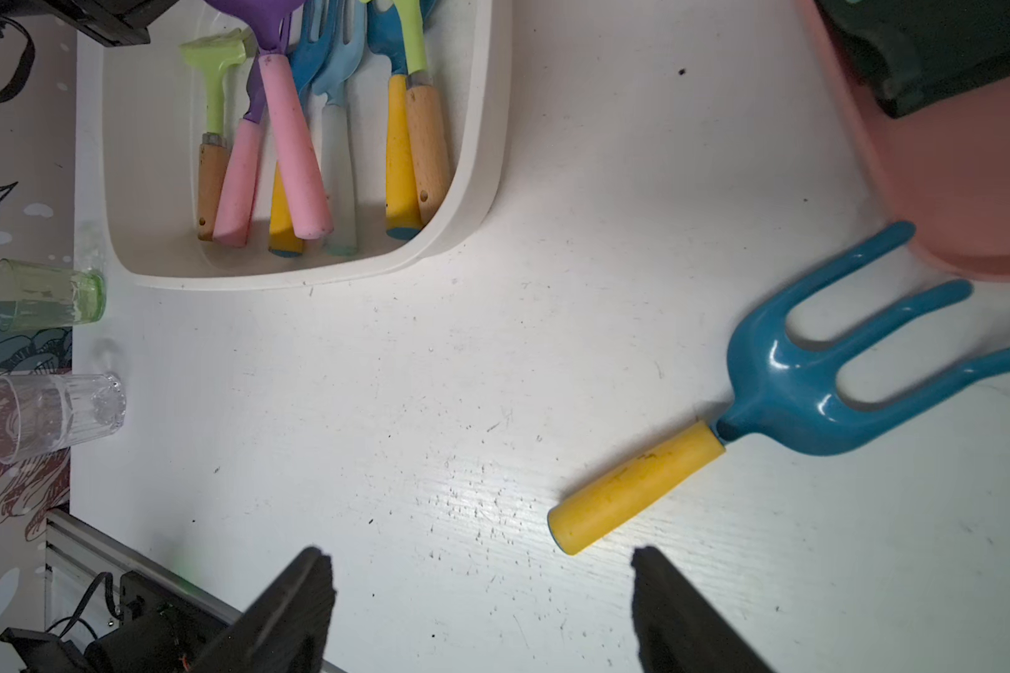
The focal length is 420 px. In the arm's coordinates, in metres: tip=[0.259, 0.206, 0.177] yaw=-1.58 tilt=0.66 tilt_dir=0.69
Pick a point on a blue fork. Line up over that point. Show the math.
Blue fork: pixel (808, 398)
Where the gripper would land: (607, 427)
Error right in the picture ~ 0.093 m
Error up in the picture ~ 0.023 m
Picture right, in the arm's axes = (cos(yaw), sin(yaw)) = (cos(-1.58), sin(-1.58)) = (-0.009, -1.000)
Picture up, in the arm's axes = (-sin(yaw), cos(yaw)) = (1.000, -0.009)
Move = error right * picture right + error up * picture up = 0.093 * (-0.009, -1.000) + 0.023 * (1.000, -0.009) = (0.022, -0.093) m
Target = tip + move = (0.259, 0.206) + (0.022, -0.093) = (0.281, 0.113) m
Distance to move = sqrt(0.022**2 + (-0.093)**2) = 0.096 m
Lined up already (within 0.02 m)? 0.096 >= 0.02, so no
